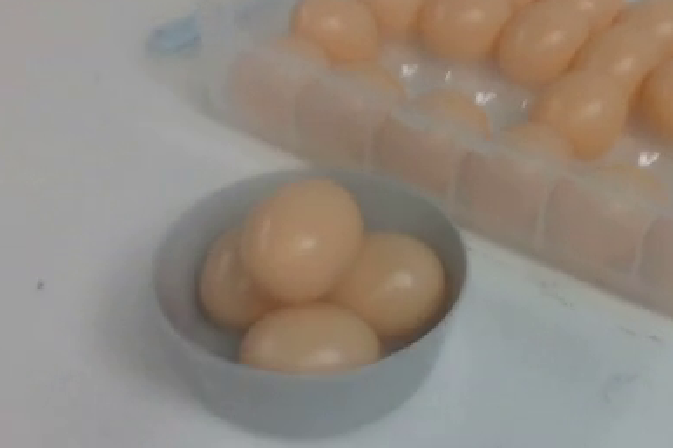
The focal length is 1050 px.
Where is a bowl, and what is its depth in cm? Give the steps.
Location: (262, 400)
Edge pixels: (157, 303), (457, 303)
Size in pixels = 457 − 157 = 300 px
Physical size ≈ 11.4 cm
Distance = focal length × physical size / size in pixels = 1050 × 11.4 / 300 = 39.9 cm
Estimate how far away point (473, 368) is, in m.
0.421
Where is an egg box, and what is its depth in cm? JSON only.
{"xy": [658, 220], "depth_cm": 41.7}
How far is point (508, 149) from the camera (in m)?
0.446
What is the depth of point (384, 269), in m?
0.406
